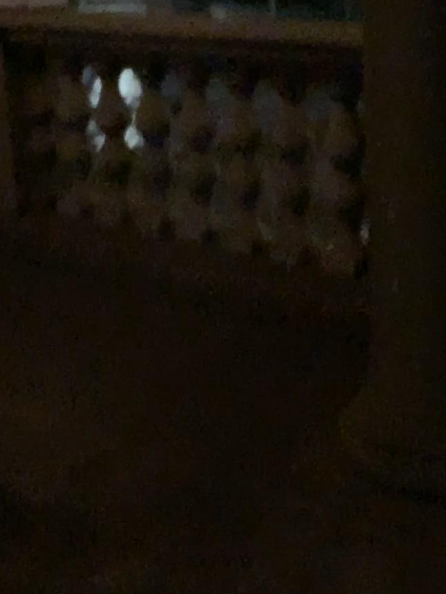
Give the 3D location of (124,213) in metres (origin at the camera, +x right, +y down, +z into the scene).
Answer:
(-0.37, -0.32, 4.27)

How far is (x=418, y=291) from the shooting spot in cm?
239

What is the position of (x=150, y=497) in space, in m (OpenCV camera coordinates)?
(-0.17, 0.47, 2.76)

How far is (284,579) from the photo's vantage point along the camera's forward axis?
2403mm

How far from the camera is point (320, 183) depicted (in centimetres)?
355

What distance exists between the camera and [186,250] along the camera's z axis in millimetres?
4013

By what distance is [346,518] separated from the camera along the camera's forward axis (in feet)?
8.34

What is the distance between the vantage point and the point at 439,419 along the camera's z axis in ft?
8.07

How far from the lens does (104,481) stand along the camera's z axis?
2.84 meters

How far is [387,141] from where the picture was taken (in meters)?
2.33

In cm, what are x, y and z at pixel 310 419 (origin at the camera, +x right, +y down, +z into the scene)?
(24, 34, 311)

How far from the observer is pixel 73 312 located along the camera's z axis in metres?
4.00
